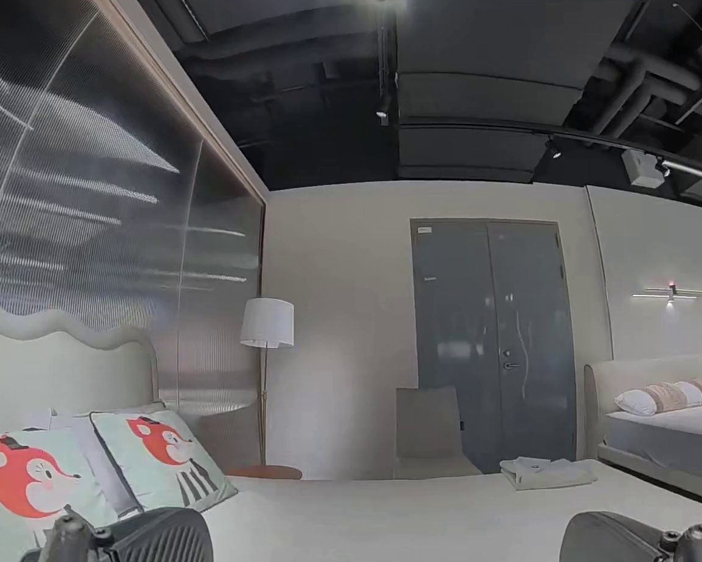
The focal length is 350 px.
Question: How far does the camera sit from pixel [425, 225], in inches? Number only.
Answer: 123.2

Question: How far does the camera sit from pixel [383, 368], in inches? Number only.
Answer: 110.0

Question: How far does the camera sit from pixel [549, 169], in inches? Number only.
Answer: 125.2

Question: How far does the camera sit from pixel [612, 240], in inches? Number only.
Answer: 112.5

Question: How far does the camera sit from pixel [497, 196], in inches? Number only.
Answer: 123.7

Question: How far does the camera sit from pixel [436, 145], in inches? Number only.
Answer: 110.9

